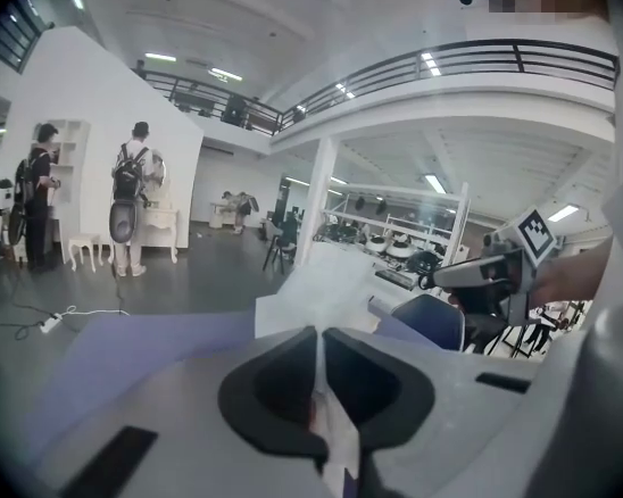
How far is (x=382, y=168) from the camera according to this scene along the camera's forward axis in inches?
158.71

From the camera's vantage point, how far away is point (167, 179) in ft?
7.022

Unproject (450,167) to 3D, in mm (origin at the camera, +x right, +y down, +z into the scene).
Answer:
(2627, -1545, 2489)

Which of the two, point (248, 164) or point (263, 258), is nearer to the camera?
point (263, 258)

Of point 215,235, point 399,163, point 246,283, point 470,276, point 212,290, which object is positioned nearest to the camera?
point 470,276

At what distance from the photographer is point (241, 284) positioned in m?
2.230

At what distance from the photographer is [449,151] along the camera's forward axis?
2124 mm

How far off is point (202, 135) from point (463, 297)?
3471 mm

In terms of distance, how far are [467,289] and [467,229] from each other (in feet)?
22.449

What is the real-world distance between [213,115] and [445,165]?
5223 mm

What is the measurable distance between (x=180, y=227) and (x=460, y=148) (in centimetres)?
475.9

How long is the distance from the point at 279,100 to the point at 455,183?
658.6 centimetres

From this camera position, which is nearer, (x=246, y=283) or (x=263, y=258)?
(x=246, y=283)

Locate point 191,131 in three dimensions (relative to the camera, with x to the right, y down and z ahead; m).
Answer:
(-1.941, -1.868, 2.105)

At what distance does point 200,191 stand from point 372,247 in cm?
494.7

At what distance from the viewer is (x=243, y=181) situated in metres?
5.105

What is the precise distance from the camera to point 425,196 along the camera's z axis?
1503 millimetres

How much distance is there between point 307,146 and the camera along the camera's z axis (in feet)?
10.819

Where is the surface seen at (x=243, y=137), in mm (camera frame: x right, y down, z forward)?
(-1730, -2815, 3721)

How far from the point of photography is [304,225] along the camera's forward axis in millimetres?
2895

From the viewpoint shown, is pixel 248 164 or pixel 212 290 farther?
pixel 248 164

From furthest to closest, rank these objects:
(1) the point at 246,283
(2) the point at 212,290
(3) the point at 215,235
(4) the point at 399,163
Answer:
(3) the point at 215,235, (4) the point at 399,163, (1) the point at 246,283, (2) the point at 212,290

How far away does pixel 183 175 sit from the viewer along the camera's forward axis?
7.520 feet
